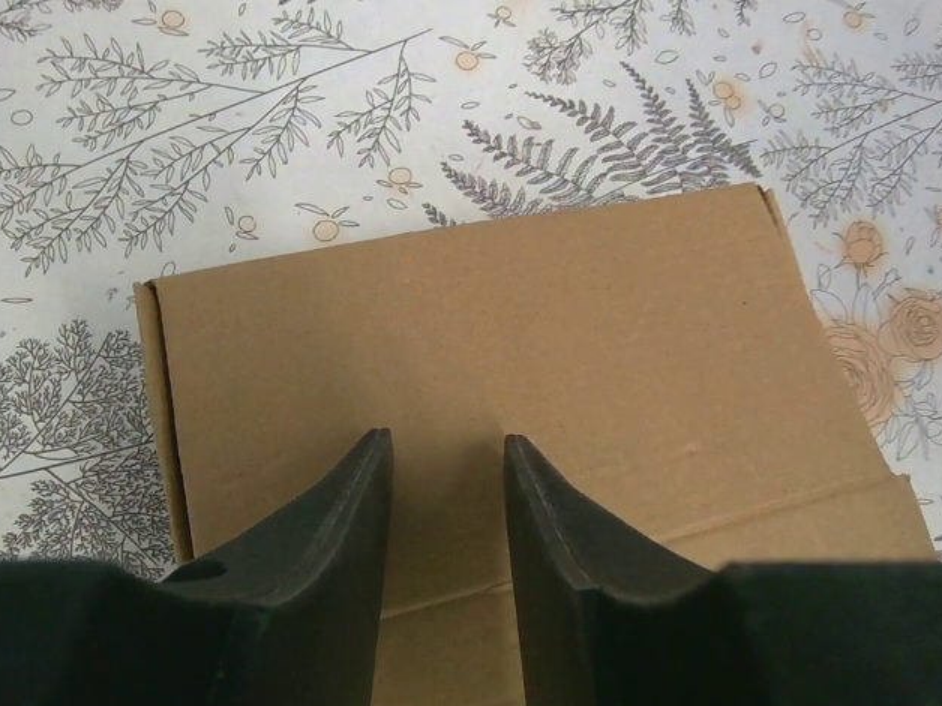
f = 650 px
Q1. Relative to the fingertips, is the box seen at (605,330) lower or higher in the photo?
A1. higher

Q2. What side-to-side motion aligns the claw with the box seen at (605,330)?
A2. right: 1.6in

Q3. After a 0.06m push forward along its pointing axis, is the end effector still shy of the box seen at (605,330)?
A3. no

